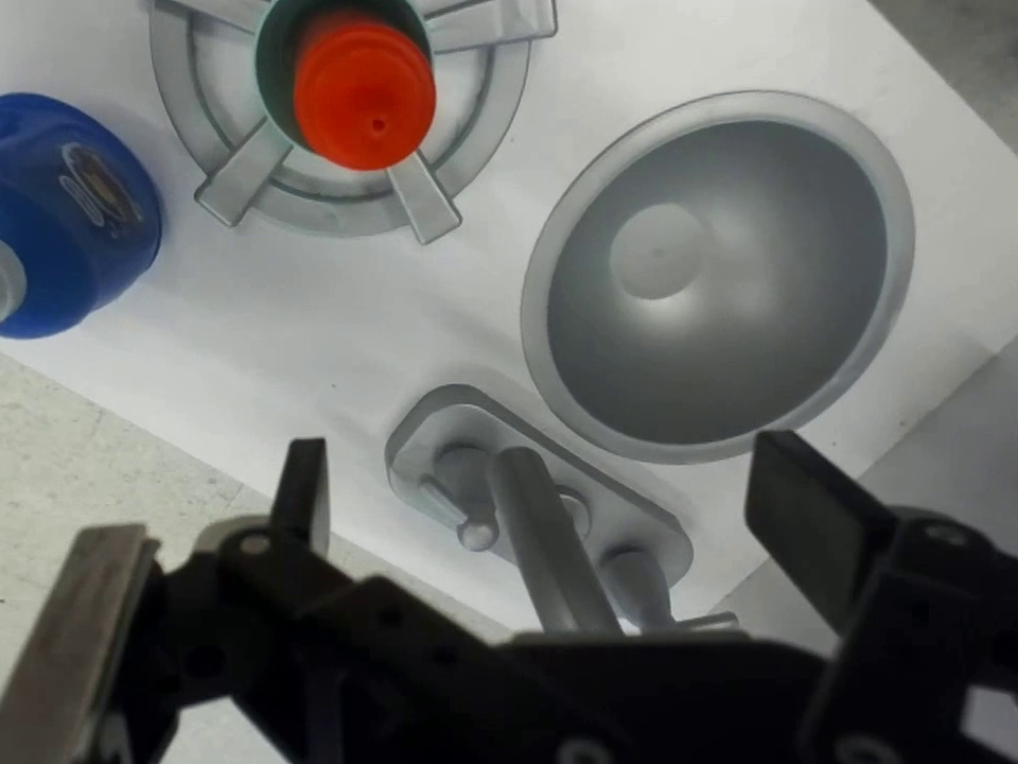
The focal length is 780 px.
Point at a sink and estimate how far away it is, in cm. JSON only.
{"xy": [786, 224], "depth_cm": 33.8}
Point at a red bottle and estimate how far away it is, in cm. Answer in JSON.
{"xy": [365, 96], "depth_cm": 21.6}
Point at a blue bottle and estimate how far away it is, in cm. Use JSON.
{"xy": [31, 224], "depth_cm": 23.1}
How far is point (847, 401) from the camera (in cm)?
36.9
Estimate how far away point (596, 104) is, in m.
0.309
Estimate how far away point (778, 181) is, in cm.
33.0
